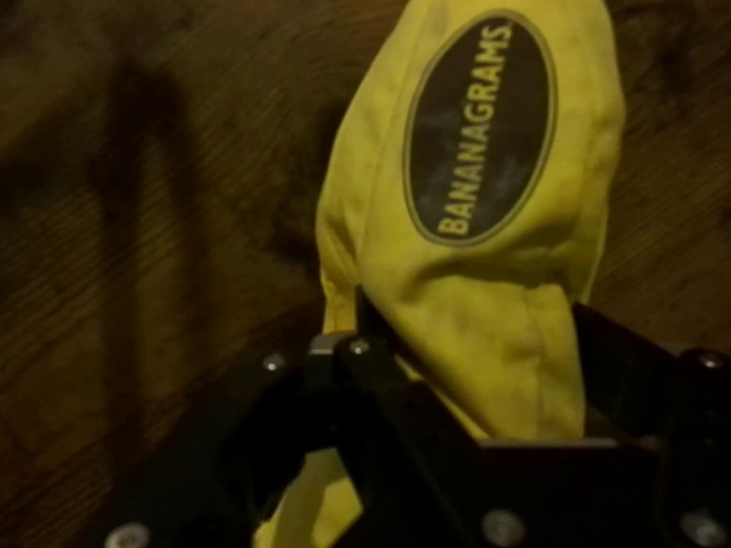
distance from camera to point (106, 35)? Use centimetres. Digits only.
16.3

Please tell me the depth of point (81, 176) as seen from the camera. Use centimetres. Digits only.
16.8

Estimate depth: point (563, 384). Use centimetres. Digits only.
13.5

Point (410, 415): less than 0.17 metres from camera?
Yes

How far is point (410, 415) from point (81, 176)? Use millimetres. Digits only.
130

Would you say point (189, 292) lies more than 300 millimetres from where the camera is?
No

